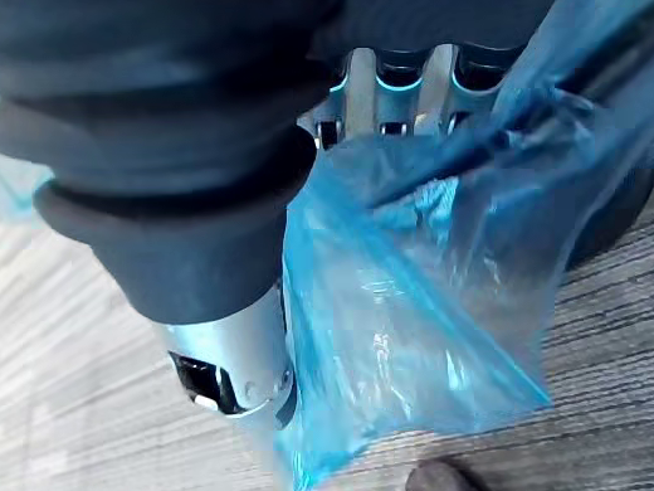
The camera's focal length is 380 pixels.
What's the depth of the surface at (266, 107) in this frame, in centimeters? about 6.2cm
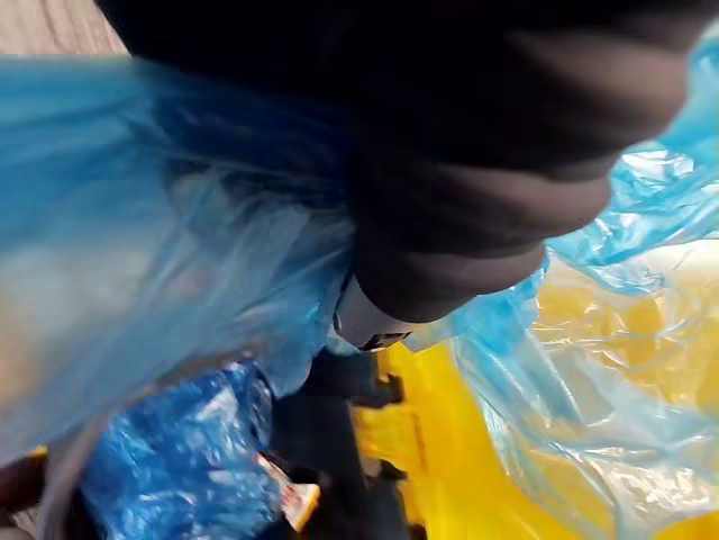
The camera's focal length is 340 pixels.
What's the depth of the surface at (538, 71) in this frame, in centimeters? about 6.0cm
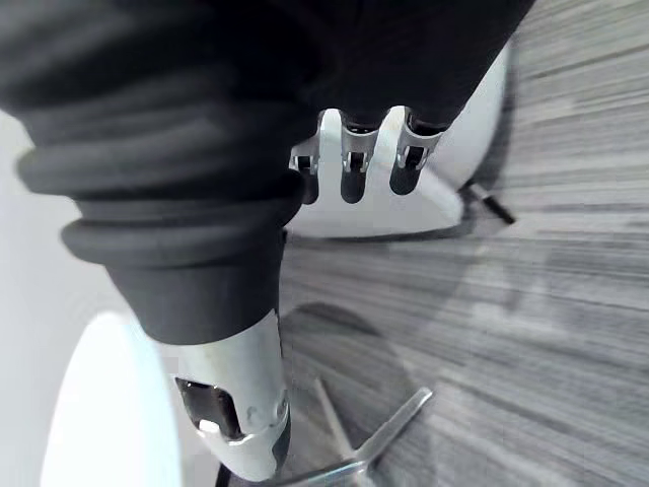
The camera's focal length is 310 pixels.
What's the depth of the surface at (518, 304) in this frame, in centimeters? about 53.3cm
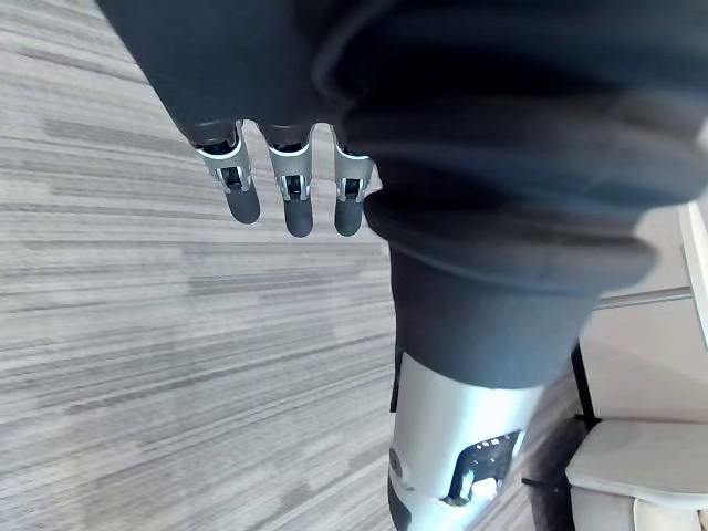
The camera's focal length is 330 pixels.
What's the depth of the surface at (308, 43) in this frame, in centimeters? about 5.7cm
